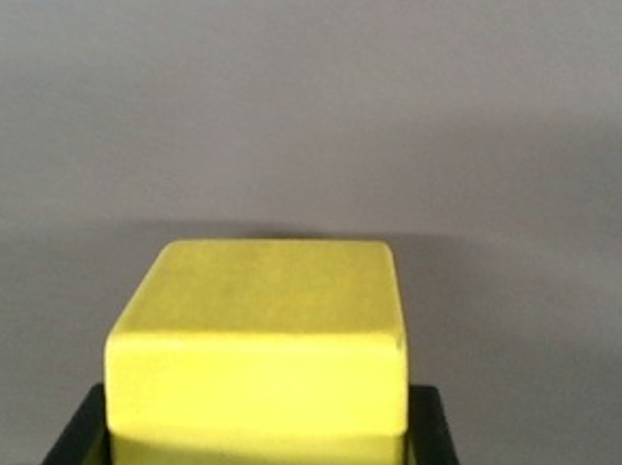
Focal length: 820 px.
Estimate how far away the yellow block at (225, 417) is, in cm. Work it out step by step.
Actual size ≈ 4.9 cm
Endpoints: (108, 417), (405, 417)
Apparent size = 405 - 108 = 297 px
Distance from the camera = focal length × actual size / apparent size = 820 × 4.9 / 297 = 13.5 cm
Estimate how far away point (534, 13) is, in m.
0.198
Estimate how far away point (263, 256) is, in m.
0.174
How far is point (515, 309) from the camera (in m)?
0.211
